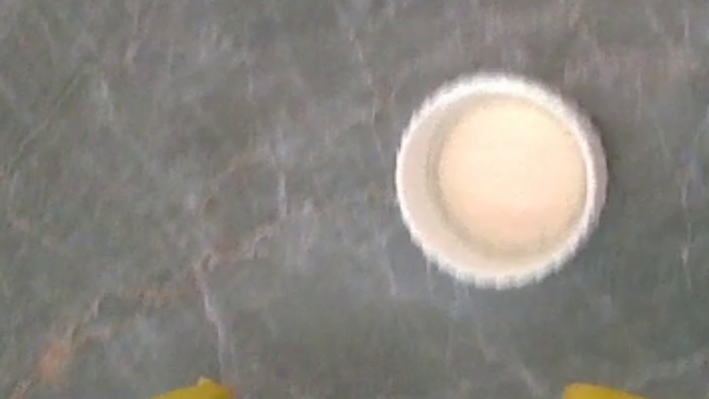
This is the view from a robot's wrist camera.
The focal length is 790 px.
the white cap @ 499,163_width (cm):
4.3
